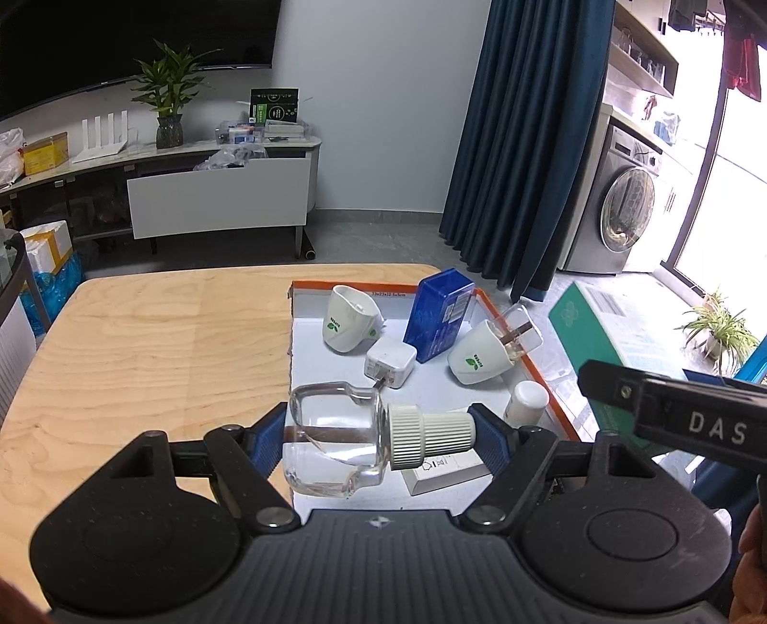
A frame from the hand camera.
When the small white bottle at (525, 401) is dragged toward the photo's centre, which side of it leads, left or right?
Left

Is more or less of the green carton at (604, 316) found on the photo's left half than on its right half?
Less

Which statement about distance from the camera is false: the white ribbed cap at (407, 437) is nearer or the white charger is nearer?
The white charger is nearer

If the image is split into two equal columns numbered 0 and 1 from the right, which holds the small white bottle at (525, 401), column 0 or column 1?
Column 0

